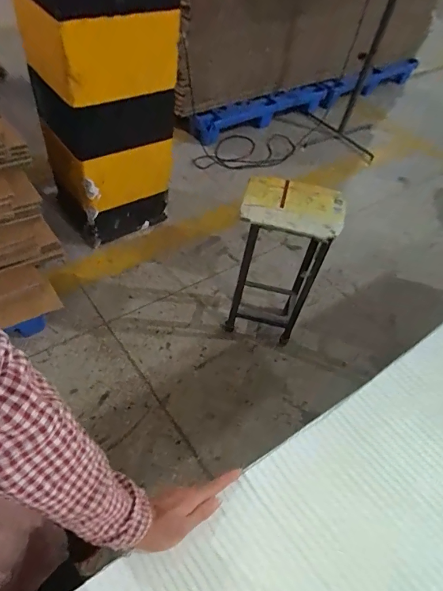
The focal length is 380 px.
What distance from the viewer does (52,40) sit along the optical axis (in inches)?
56.74

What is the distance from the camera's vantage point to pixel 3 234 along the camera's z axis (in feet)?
4.62

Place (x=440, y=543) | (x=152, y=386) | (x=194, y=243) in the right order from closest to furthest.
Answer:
(x=440, y=543), (x=152, y=386), (x=194, y=243)

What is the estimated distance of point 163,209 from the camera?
218.3cm

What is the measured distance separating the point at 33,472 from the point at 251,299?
157.7 cm

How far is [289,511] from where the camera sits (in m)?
0.48

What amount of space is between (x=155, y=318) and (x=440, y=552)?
1363mm

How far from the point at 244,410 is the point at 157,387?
1.130 ft

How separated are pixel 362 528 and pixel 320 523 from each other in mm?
57

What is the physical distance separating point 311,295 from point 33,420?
173.3cm

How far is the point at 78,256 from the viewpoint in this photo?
196.2 cm

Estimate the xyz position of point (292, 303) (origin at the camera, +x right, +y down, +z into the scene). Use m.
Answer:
(0.303, 0.055, 1.754)

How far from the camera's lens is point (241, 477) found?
0.50 meters

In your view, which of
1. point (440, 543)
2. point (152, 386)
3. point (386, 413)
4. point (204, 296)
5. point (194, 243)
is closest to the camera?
point (440, 543)

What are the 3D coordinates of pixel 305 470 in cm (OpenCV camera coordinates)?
(11.9, 25.1, 52.2)

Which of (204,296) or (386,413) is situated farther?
(204,296)

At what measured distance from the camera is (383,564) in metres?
0.45

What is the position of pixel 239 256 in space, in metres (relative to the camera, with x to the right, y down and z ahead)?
(0.085, -0.177, 2.111)

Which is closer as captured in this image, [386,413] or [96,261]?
[386,413]

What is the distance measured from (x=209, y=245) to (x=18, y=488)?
1.95 meters

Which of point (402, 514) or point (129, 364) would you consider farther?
point (129, 364)

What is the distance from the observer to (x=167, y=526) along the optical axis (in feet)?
1.38

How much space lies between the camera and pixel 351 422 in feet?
1.93
